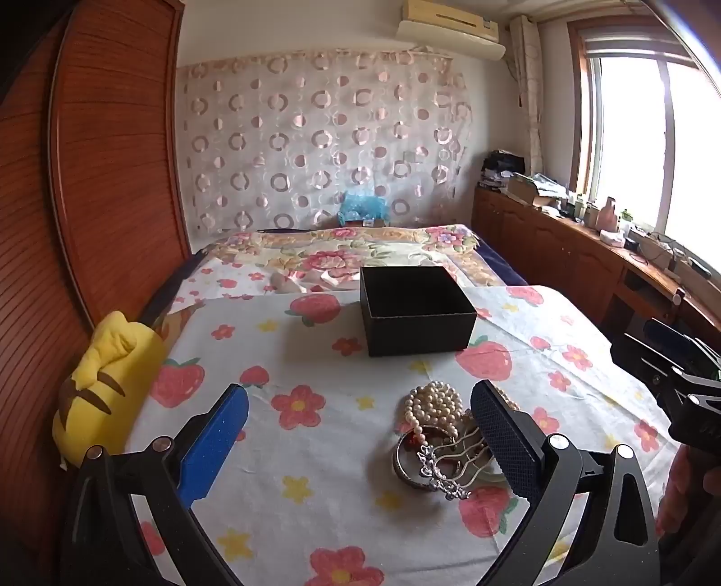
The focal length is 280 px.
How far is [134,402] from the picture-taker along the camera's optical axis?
381 mm

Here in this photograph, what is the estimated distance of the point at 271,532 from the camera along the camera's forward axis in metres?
0.152

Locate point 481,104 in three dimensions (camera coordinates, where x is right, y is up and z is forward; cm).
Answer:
(100.8, 168.2, 169.5)

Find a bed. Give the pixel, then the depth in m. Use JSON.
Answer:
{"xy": [343, 253], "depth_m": 1.287}

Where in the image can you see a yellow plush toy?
[106,383]

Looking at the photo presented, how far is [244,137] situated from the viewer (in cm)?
165.7

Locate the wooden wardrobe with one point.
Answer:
(104,180)

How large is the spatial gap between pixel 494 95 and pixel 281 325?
2.551 metres

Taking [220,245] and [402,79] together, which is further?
[402,79]

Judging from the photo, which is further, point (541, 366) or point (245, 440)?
point (541, 366)

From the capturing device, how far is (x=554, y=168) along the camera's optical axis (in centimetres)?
155.6

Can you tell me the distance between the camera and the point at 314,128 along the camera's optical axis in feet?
5.639

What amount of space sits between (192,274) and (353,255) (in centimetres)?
71.3

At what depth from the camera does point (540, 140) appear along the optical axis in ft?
5.081

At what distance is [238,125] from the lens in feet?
5.228

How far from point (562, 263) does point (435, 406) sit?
154.5 centimetres

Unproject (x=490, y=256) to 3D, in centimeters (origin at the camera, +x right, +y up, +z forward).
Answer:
(66.2, 25.2, 127.9)

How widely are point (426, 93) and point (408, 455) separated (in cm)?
231.0

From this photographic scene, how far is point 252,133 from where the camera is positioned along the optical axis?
1653 mm

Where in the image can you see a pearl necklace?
(433, 401)

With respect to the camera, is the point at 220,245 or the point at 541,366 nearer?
the point at 541,366
